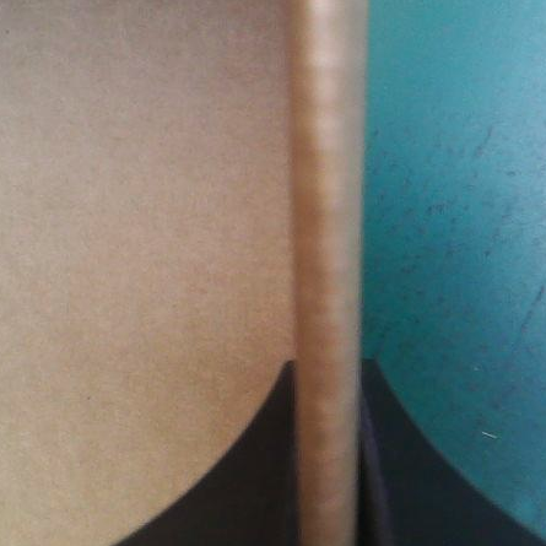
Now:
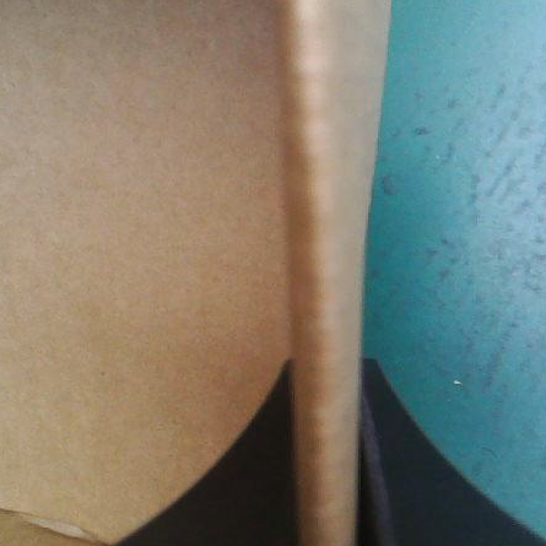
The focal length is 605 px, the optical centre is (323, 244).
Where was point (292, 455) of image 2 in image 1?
on the gripper
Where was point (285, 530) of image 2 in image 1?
on the gripper
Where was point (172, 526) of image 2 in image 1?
on the gripper
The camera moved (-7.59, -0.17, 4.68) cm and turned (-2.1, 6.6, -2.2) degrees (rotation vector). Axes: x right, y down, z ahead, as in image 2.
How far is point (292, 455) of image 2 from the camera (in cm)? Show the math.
In image 1: it moves with the camera, so can't triangulate
Estimated depth ≈ 8.3 cm
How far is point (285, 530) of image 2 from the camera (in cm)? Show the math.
In image 1: it moves with the camera, so can't triangulate
Estimated depth ≈ 6.6 cm
